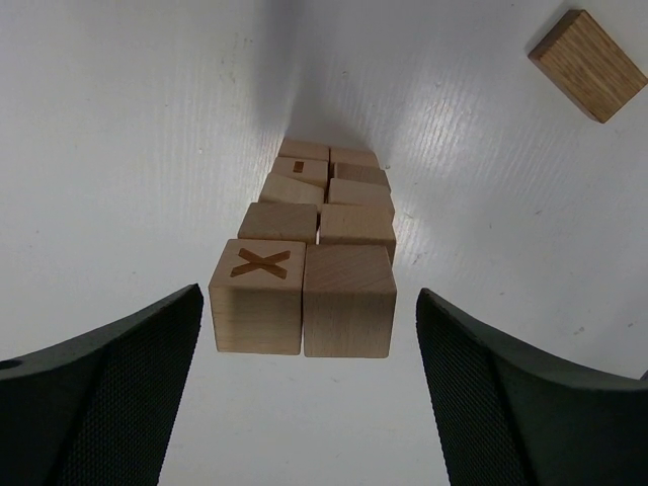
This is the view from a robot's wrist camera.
required lateral move for the plain cube at x=348, y=301: right
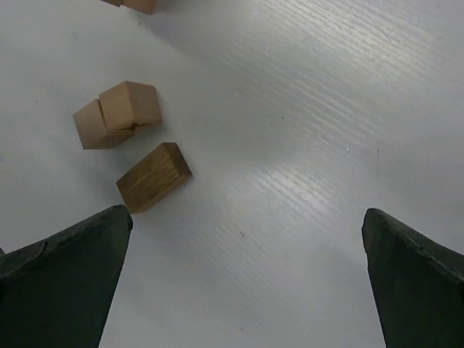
required lateral move for the darker block at x=154, y=177: left
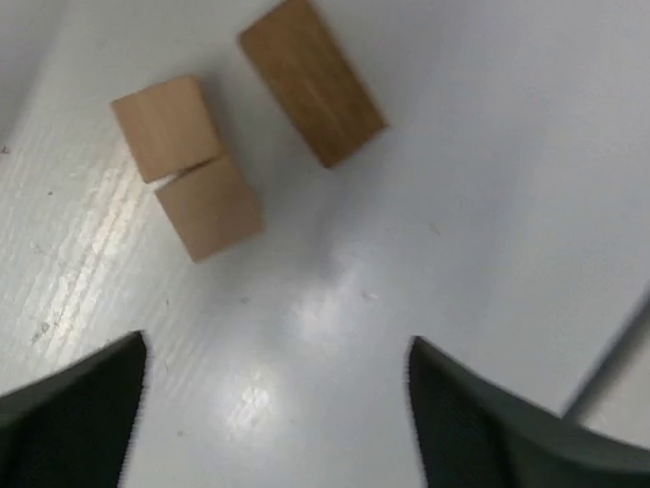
required lateral move for the darker wood block at x=310, y=77: right
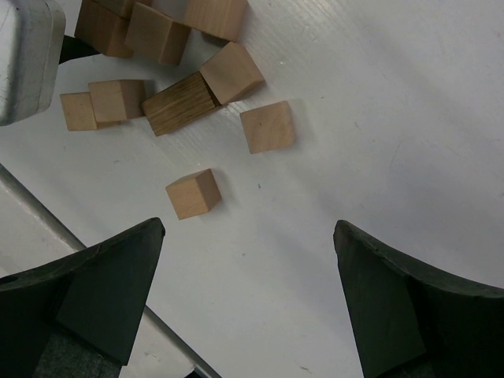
required lateral move for the lone cube at x=194, y=193: left
